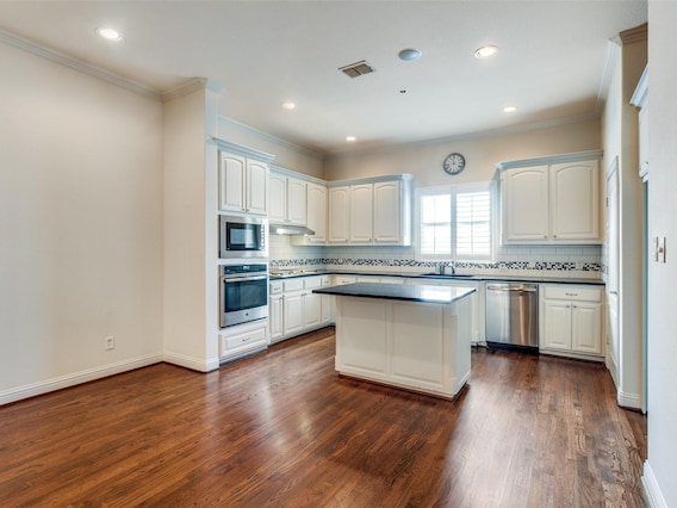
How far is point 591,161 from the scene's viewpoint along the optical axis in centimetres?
450

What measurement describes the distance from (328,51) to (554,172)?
320 cm

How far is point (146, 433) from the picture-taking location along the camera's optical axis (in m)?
2.63

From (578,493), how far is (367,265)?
4.80 meters

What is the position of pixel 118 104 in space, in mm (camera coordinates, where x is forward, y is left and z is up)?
(3891, 2281, 1550)

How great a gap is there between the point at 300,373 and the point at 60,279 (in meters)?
2.42

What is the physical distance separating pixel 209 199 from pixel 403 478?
317 cm

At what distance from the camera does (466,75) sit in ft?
12.4

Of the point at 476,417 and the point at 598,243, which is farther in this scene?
the point at 598,243

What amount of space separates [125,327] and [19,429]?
53.7 inches

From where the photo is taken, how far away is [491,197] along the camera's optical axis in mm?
5531

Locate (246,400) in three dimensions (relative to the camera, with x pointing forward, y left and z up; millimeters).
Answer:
(3227, 793, -1252)

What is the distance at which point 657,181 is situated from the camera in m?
1.88

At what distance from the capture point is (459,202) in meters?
5.79

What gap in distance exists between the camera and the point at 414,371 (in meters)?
3.35

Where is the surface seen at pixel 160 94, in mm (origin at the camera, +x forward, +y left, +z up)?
(4237, 2011, 1794)

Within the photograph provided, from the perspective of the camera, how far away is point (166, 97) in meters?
4.25

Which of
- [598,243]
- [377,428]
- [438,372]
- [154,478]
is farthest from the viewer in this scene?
[598,243]

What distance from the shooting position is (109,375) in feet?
12.4

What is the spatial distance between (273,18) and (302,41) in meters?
0.35

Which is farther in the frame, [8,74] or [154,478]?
[8,74]

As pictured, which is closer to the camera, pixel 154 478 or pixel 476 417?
pixel 154 478

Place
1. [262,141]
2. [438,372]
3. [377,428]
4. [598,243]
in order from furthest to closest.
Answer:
[262,141], [598,243], [438,372], [377,428]
